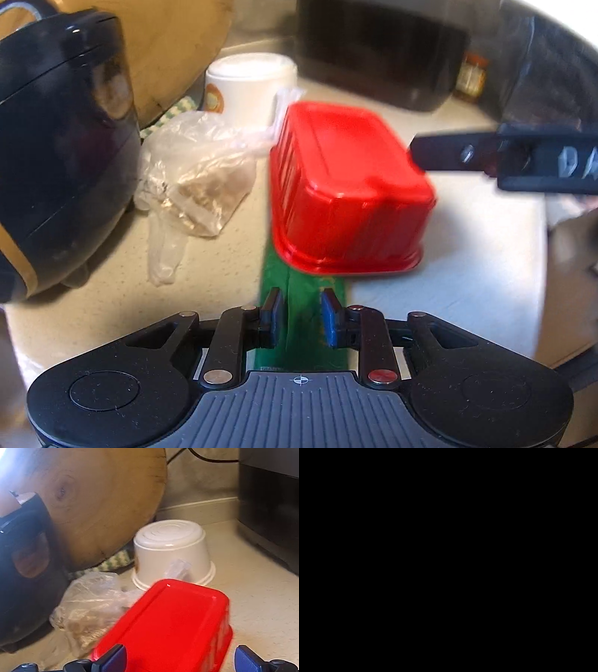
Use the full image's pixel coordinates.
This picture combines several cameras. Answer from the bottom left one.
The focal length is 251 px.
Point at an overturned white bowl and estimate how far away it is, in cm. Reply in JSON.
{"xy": [173, 558], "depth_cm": 35.4}
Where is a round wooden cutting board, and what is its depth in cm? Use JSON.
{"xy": [90, 488], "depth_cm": 39.2}
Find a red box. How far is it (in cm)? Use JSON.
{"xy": [173, 632], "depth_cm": 20.6}
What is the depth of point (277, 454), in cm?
32.4
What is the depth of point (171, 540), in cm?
36.2
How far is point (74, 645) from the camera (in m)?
0.276
